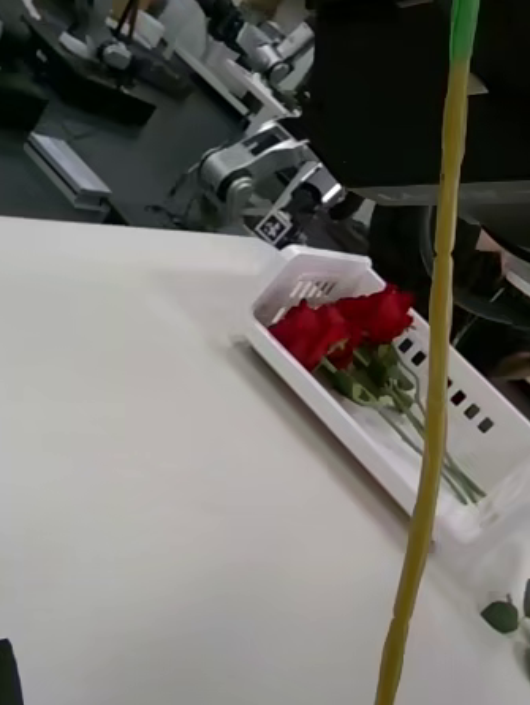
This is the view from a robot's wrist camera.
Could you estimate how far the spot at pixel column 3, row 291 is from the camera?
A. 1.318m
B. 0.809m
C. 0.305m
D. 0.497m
D
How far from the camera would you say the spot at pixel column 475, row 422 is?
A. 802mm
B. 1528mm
A
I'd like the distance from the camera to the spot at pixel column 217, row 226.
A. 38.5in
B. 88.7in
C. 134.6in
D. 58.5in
B
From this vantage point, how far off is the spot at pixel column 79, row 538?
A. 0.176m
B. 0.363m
B
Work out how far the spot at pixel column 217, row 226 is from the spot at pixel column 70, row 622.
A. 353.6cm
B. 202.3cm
B
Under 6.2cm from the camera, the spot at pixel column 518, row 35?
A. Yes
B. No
B
